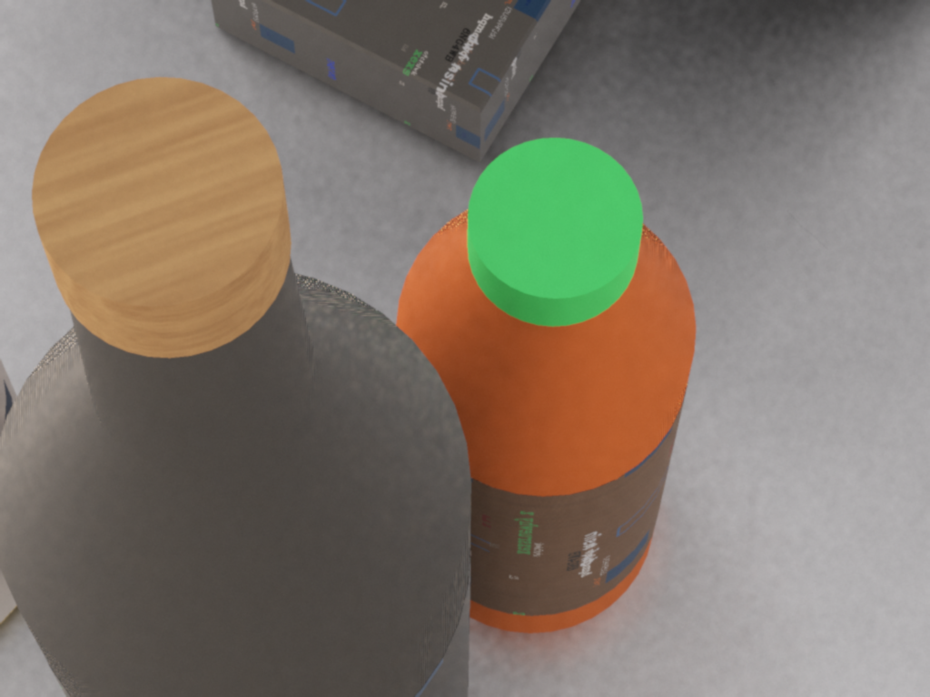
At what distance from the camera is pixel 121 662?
16.46 inches

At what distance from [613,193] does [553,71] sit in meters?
0.200

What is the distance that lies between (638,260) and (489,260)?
0.037 m

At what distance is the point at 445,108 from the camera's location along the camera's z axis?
64.4 centimetres

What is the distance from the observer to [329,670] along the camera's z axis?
0.420m

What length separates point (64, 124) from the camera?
1.092ft

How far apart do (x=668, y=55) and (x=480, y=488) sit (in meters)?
0.178

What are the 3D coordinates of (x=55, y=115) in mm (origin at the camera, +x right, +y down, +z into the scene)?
(-98, -56, 666)

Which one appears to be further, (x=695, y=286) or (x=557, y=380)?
(x=695, y=286)

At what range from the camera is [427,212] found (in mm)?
657

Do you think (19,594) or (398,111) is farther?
(398,111)

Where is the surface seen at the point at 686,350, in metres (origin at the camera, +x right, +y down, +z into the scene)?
(0.041, 0.000, 0.516)

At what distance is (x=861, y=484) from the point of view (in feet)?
2.078

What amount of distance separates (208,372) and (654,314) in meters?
0.167

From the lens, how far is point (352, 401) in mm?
400

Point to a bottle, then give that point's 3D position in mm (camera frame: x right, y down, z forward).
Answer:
[222, 435], at (-32, 12, 369)

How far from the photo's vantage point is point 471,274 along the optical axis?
0.492 m

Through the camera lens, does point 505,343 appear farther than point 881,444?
No
